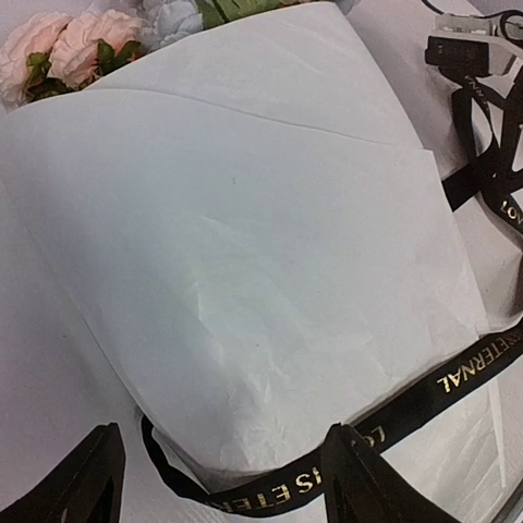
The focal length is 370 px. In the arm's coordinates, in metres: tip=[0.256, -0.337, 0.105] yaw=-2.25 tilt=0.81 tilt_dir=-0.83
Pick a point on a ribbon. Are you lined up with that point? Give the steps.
Ribbon: at (483, 354)
Spot straight below the gripper: (208, 421)
Error right in the picture: about 0.157 m
Error up in the picture: about 0.022 m
Picture right, in the arm's axes = (cos(yaw), sin(yaw)) = (cos(-2.25), sin(-2.25)) = (-0.628, -0.778)
Picture up, in the arm's axes = (-sin(yaw), cos(yaw)) = (0.778, -0.628)
Move = error right * picture right + error up * picture up = 0.157 * (-0.628, -0.778) + 0.022 * (0.778, -0.628) = (-0.081, -0.136) m
Goal = tip + move = (0.256, -0.337) + (-0.081, -0.136) = (0.175, -0.473) m
Distance to move = sqrt((-0.081)^2 + (-0.136)^2) = 0.158 m
Lined up (within 0.02 m)? 0.158 >= 0.02, so no
